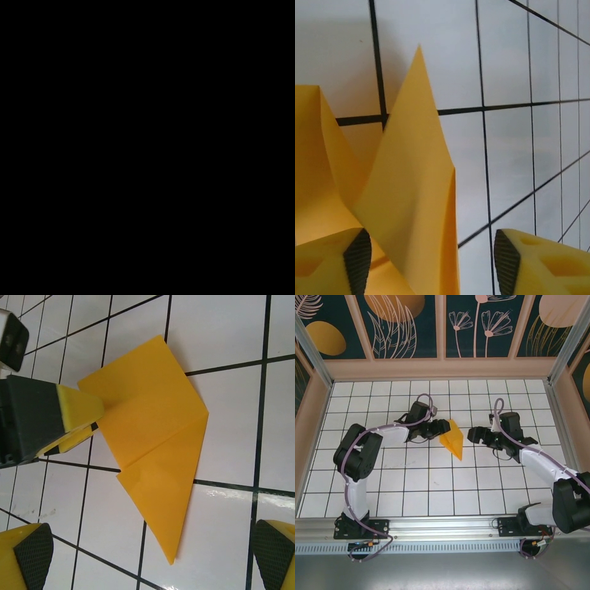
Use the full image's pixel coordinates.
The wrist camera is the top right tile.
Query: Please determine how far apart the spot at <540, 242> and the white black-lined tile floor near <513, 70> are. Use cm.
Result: Somewhere around 20.2 cm.
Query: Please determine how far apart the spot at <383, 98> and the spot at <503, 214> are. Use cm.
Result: Somewhere around 16.7 cm.
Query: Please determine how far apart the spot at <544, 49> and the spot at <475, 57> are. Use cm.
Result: Somewhere around 15.4 cm.
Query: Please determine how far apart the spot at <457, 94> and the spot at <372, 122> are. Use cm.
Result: Somewhere around 7.6 cm.
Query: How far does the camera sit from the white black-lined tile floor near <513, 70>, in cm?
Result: 24.8 cm, roughly.
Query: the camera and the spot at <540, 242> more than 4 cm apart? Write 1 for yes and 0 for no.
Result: 1
